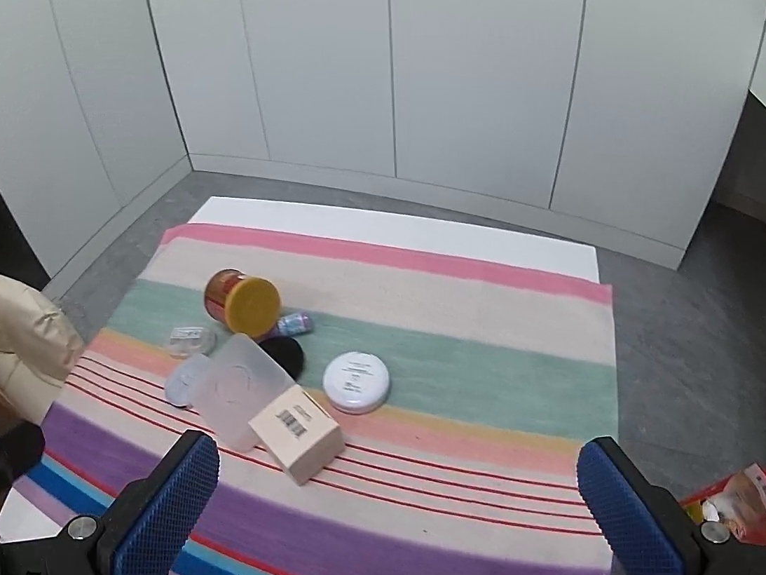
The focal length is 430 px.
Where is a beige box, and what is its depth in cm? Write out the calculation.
Location: (293, 426)
Opposite edges: (273, 401), (326, 465)
Size in pixels = √((326 − 273)² + (465 − 401)²) = 83 px
Actual size ≈ 6.4 cm
Distance = focal length × actual size ÷ size in pixels = 430 × 6.4 ÷ 83 = 33.2 cm
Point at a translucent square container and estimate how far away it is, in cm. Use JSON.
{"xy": [239, 381], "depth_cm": 33.9}
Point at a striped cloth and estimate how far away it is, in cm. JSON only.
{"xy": [446, 559], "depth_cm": 27.5}
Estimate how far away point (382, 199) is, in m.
1.34
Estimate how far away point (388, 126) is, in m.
1.15
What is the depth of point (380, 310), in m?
0.43
